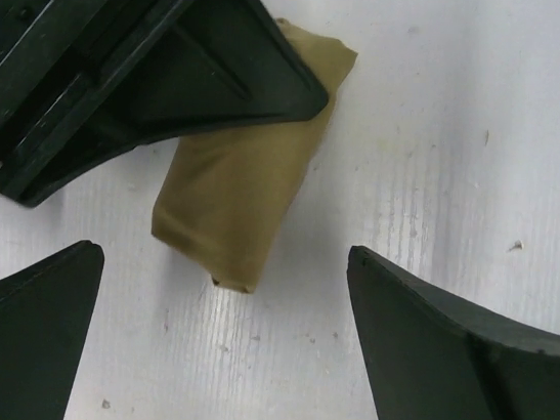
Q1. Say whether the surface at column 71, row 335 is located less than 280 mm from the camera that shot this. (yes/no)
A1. yes

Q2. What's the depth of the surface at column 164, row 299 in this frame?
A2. It's 8.5 in away.

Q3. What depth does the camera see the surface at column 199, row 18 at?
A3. Close to 5.4 in.

